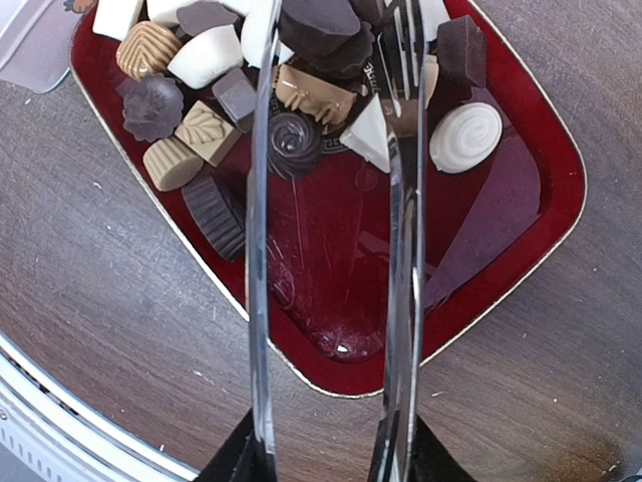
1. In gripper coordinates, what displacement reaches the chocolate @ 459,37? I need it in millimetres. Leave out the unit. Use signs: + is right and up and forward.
[53, 116, 76]
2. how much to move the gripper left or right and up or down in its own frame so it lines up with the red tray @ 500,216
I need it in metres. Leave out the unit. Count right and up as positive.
[0.083, 0.036]
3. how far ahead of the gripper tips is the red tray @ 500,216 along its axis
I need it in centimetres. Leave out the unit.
8.1
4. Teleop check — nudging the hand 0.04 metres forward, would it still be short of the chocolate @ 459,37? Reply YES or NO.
YES.
